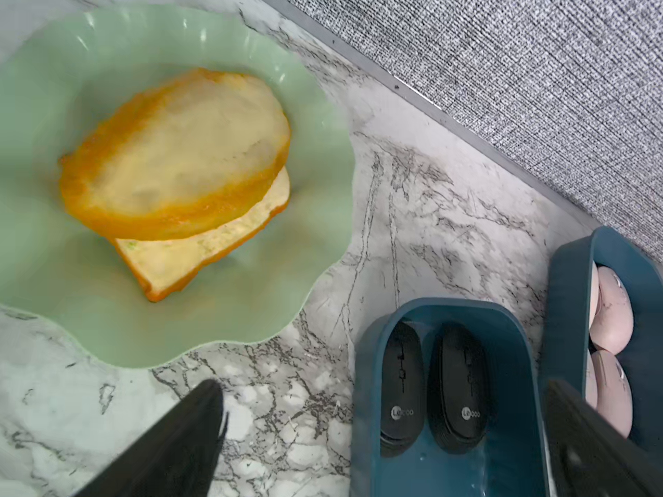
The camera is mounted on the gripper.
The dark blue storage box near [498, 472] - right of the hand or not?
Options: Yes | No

Yes

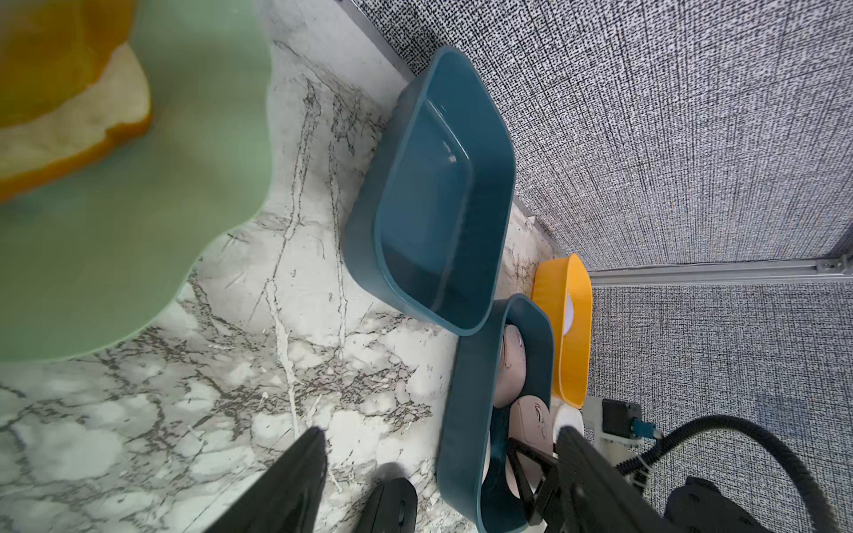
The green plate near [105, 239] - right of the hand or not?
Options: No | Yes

No

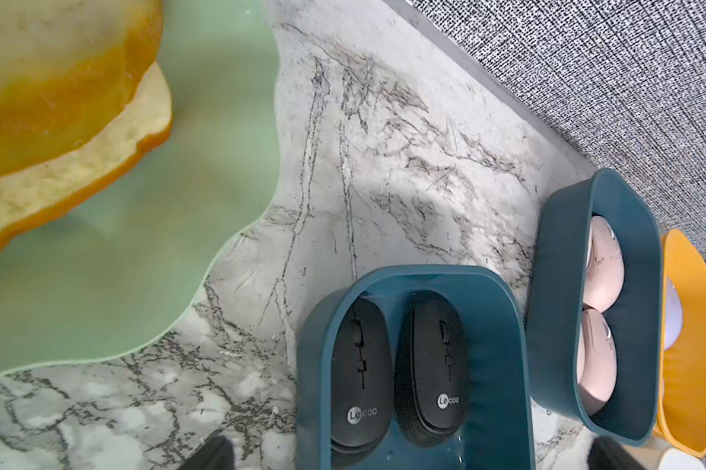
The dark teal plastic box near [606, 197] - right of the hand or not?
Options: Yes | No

Yes

